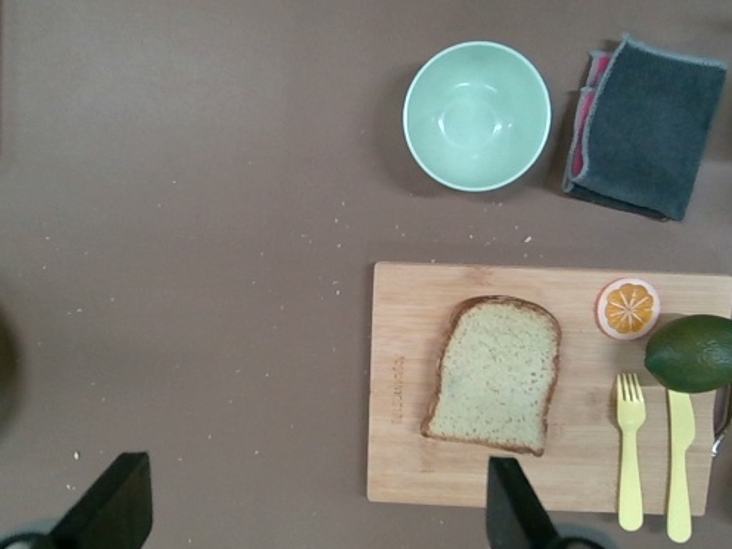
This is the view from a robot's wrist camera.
Question: Tell me whether the orange slice is left or right of the green bowl at column 478, row 111 in the image.
A: right B: left
Answer: A

Question: Which way across the photo must the cutting board at column 412, row 470 be dragged so that it reaches the orange slice? Choose right or left.
A: right B: left
Answer: A

Question: Which vertical direction, in this photo, should the gripper move to put distance between itself and the green bowl at column 478, row 111?
A: down B: up
Answer: A

Question: Moving forward 20 cm, would the gripper's fingertips stop short of the green bowl at column 478, row 111?
A: Yes B: No
Answer: A

Question: Should the cutting board at column 412, row 470 go down or up in the frame in order to reach the orange slice?
A: down B: up
Answer: B

Question: Moving the gripper 60 cm ahead, are its fingertips left short of the cutting board at column 412, row 470?
A: Yes B: No
Answer: B

